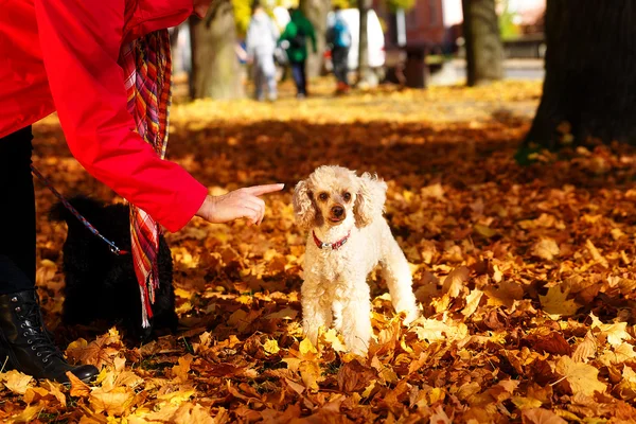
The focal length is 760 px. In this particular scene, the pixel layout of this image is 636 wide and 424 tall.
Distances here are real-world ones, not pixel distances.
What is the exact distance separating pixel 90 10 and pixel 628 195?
17.5 feet

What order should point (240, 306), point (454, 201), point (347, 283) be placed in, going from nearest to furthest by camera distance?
point (347, 283), point (240, 306), point (454, 201)

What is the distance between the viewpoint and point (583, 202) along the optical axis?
257 inches

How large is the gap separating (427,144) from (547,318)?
682cm

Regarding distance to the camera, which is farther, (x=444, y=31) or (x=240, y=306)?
(x=444, y=31)

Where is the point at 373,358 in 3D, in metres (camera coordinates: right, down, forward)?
(0.25, 0.67, 3.44)

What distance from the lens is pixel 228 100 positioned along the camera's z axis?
1839 centimetres

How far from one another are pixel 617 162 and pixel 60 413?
609cm

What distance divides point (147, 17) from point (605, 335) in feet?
8.20

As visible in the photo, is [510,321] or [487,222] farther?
[487,222]

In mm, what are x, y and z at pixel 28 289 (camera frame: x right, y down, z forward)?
(-1318, 354, 3449)

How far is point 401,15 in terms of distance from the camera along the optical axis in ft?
198

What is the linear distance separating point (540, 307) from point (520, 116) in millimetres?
9057

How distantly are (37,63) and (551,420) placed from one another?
232cm

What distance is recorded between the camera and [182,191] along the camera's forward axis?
8.65ft

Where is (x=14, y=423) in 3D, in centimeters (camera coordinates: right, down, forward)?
(-124, 86, 309)

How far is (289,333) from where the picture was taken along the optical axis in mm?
4086

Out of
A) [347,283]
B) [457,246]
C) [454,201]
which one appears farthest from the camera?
[454,201]

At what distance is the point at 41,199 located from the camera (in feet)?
26.8

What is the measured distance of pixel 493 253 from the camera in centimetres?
527

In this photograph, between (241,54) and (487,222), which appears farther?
(241,54)

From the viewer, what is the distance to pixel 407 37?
61.2m

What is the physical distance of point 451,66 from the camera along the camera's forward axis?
917 inches
